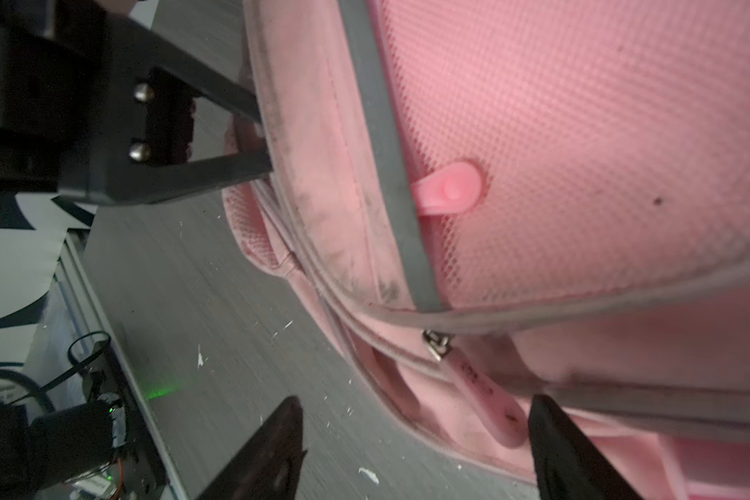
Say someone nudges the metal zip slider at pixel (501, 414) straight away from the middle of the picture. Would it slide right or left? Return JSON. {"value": "right"}
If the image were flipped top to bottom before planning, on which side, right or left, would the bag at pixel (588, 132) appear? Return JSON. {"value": "right"}
